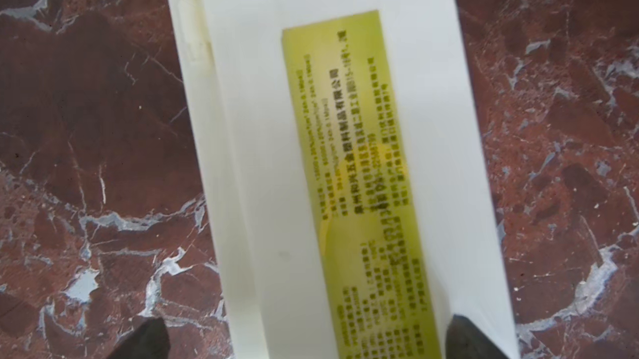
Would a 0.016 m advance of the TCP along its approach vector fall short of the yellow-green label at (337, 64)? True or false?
True.

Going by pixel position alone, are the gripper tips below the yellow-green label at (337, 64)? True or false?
True.

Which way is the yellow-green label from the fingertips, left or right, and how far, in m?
Right: 0.010 m.

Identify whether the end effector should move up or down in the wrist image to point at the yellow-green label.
Up.

